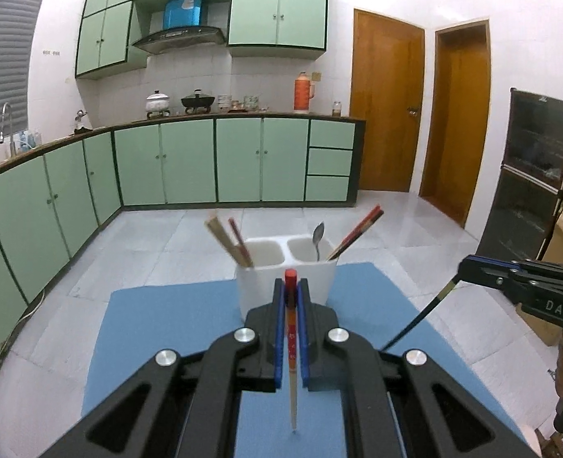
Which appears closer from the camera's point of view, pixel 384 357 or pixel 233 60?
pixel 384 357

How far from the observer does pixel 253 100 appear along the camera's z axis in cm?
181.8

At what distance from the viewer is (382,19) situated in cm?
181.5

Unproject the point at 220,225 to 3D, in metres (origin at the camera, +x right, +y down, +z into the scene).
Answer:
(-0.065, -0.004, 0.263)

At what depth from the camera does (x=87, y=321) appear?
2.893 ft

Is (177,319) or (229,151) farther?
(229,151)

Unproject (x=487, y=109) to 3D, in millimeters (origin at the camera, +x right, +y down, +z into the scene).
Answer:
(1830, -1068, 1487)

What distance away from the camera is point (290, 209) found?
83.81 inches

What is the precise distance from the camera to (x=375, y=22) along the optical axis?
72.61 inches

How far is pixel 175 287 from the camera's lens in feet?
1.495

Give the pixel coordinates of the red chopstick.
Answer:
(291, 339)

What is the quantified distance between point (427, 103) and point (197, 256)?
9.049 feet

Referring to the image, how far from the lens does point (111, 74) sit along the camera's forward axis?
181.4cm

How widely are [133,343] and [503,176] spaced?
1818 millimetres

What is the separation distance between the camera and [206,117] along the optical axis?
1754 mm

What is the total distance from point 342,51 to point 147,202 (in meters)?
2.378

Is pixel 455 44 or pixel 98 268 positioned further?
pixel 455 44

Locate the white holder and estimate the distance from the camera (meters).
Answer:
(260, 285), 0.343 meters

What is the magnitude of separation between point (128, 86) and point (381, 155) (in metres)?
2.869
